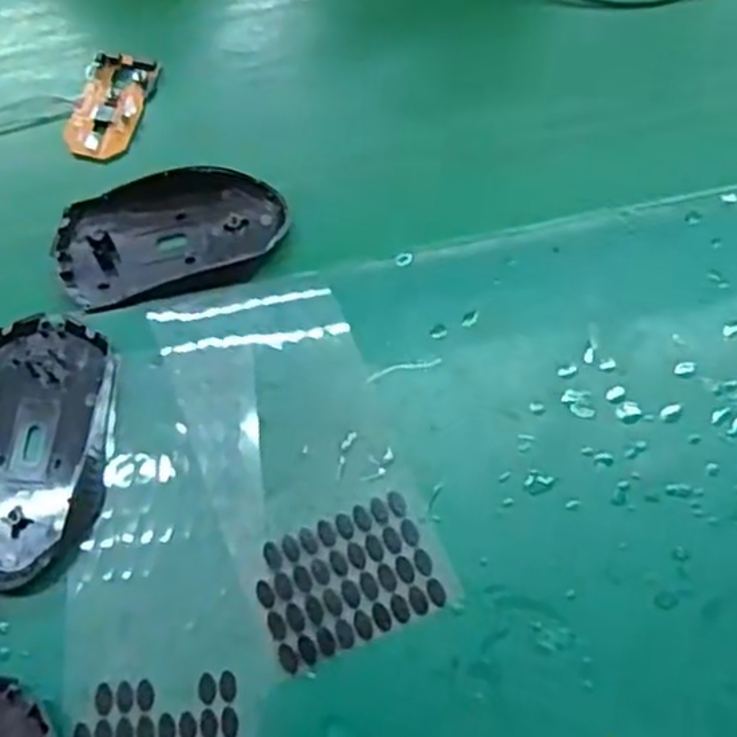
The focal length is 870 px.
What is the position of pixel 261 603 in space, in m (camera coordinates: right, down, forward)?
(-0.045, 0.092, 0.365)

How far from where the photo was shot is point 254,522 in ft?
1.228

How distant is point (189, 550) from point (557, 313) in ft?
0.640

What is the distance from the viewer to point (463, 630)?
36.9cm

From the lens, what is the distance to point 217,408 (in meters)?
0.386

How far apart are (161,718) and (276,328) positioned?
16.3 centimetres

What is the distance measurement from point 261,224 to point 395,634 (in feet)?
0.643

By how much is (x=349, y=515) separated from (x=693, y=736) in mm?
148

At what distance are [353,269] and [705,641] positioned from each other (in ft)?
0.680

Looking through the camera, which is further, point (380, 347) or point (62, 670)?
point (380, 347)

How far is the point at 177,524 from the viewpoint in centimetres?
37.3

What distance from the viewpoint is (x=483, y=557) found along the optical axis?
379 millimetres

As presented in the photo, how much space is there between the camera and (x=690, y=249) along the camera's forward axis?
431 mm

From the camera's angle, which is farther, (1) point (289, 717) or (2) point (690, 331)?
(2) point (690, 331)

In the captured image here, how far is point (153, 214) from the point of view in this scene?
0.428 m

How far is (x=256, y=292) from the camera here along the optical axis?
403 millimetres

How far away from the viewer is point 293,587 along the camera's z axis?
0.367 meters

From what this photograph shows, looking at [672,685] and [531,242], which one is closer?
[672,685]

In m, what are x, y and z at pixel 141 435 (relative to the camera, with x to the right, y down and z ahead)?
(-0.099, 0.028, 0.378)

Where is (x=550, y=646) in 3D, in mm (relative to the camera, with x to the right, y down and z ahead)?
(68, 105, 369)

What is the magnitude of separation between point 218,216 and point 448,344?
5.19 inches
